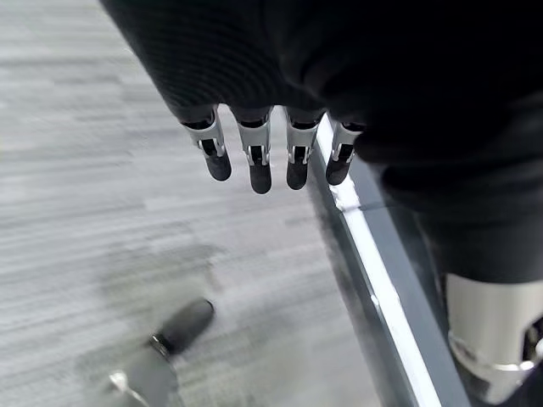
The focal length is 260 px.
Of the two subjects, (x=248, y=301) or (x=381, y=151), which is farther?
(x=248, y=301)

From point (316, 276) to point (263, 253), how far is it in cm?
13.3

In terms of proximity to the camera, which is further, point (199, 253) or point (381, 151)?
point (199, 253)

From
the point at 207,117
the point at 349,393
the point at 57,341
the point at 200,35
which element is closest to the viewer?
the point at 200,35

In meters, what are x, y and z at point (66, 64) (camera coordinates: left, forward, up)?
(0.512, 0.643, 0.377)

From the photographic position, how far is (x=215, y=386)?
49.4cm

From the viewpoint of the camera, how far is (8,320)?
17.41 inches

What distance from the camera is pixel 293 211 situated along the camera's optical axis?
2.132ft

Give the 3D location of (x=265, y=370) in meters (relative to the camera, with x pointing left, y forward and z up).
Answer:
(0.024, 0.523, -0.299)

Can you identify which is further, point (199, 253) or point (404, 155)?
point (199, 253)

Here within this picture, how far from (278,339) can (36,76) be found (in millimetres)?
800

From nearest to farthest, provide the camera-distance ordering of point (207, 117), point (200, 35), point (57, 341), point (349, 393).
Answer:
1. point (200, 35)
2. point (207, 117)
3. point (57, 341)
4. point (349, 393)

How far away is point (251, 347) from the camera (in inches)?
20.85

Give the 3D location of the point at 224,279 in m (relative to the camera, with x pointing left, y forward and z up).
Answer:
(0.111, 0.553, -0.127)

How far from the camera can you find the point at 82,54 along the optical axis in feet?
2.194

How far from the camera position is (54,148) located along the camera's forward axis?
0.550m

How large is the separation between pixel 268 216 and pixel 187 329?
0.289m

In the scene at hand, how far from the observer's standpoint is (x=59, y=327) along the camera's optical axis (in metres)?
0.456

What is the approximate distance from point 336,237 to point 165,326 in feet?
1.376

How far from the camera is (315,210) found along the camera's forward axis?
0.670m

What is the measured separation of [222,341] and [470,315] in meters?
0.522

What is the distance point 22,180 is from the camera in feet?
1.681

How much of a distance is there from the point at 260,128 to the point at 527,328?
0.407 feet
